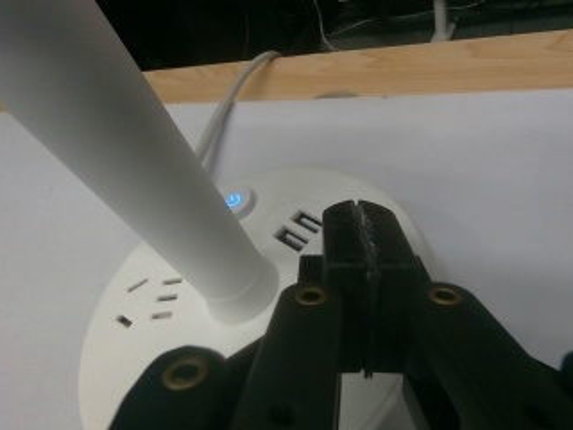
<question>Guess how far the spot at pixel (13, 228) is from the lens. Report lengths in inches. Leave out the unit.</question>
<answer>10.4</answer>
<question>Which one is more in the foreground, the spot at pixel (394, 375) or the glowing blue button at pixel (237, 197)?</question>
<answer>spot at pixel (394, 375)</answer>
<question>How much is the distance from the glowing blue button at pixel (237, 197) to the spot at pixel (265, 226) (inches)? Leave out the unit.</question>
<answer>0.8</answer>
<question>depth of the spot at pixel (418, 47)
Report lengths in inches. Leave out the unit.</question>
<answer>11.5</answer>
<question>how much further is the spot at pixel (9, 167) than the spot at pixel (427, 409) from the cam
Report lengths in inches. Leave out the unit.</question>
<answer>10.6</answer>
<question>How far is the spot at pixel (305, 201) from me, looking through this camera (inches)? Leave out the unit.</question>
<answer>5.6</answer>
